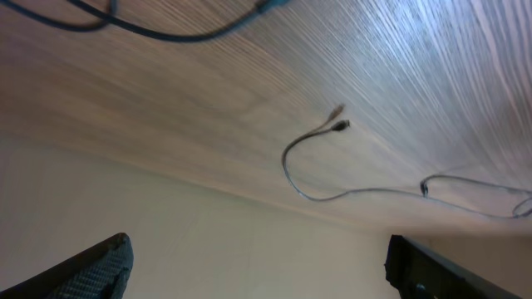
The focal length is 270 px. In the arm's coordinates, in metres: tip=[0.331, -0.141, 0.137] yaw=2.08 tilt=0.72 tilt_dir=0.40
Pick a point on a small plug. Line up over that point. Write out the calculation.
Small plug: at (341, 125)
Where the gripper would land: above the image
Error right in the image ≈ 0.073 m
Error up in the image ≈ -0.165 m
Image right, in the arm's axes = (cos(yaw), sin(yaw)) = (cos(2.08), sin(2.08)) = (-0.487, 0.873)
Image up, in the arm's axes = (-sin(yaw), cos(yaw)) = (-0.873, -0.487)
Move = error right × image right + error up × image up = 0.073 × (-0.487, 0.873) + (-0.165) × (-0.873, -0.487) = (0.108, 0.144) m
New position = tip + move = (0.331, -0.141) + (0.108, 0.144) = (0.439, 0.003) m
Distance to move = √(0.108² + 0.144²) = 0.180 m
Already lined up (within 0.02 m)? 0.180 ≥ 0.02, so no
